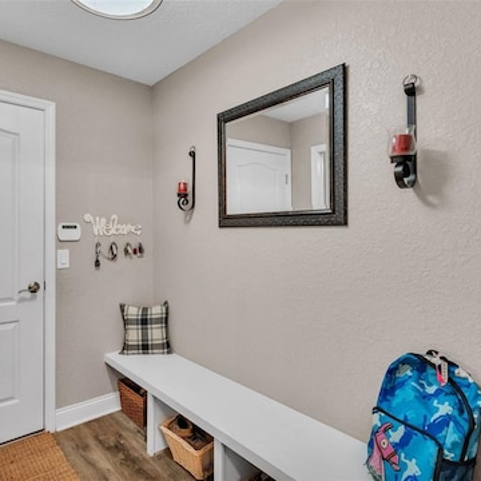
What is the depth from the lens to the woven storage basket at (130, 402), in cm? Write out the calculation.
Opposite edges: (131, 380), (136, 425)
Physical span parallel to the image plane ≈ 29.1 cm
Span in the image = √((136 - 131)² + (425 - 380)²) = 45 px
Focal length ≈ 380 px
Distance from the camera = focal length × physical span / span in the image = 380 × 29.1 / 45 = 245.7 cm
